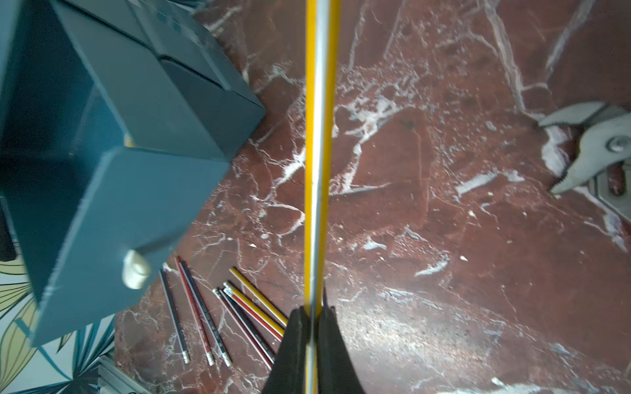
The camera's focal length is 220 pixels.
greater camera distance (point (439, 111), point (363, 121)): point (363, 121)
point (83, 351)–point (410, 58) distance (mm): 915
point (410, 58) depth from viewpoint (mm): 237
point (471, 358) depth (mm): 205
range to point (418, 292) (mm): 228
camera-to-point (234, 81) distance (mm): 305
